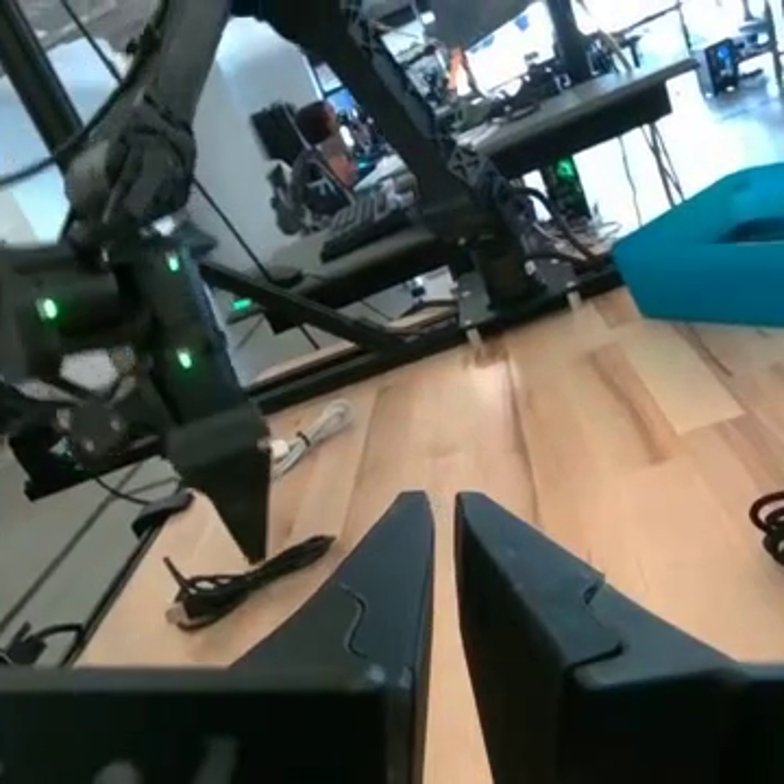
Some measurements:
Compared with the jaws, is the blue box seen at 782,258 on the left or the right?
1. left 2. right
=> 2. right
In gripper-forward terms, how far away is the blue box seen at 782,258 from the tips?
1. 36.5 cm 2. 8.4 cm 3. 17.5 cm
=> 1. 36.5 cm
